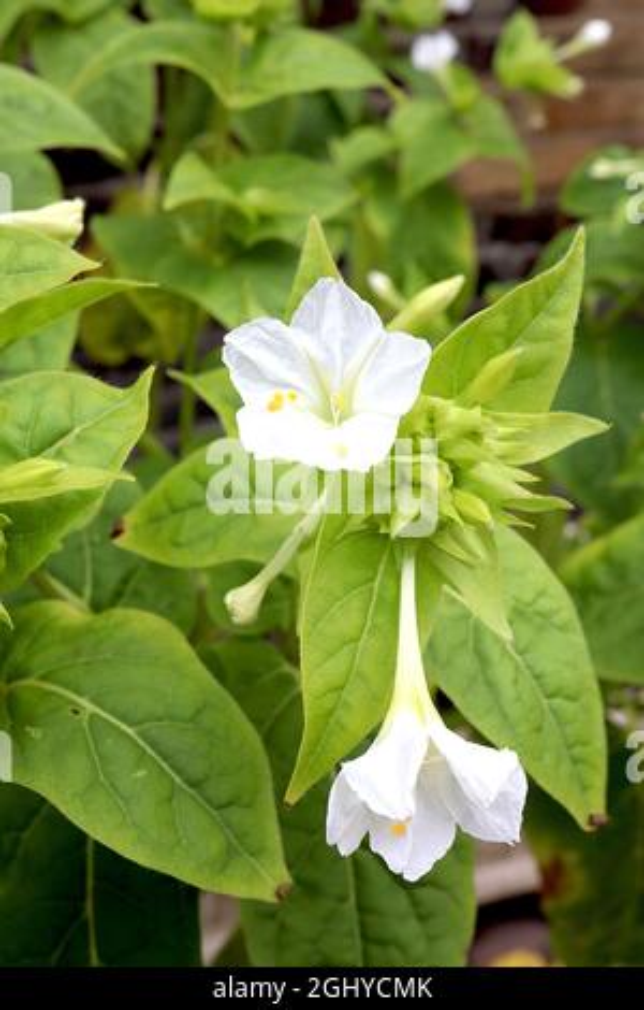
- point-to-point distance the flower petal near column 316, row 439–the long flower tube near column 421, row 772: 47 mm.
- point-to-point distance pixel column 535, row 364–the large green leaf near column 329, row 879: 100 mm.
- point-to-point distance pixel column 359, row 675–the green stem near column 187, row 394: 168 mm.
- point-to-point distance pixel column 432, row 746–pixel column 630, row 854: 157 mm.
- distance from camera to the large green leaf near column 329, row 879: 350 mm.
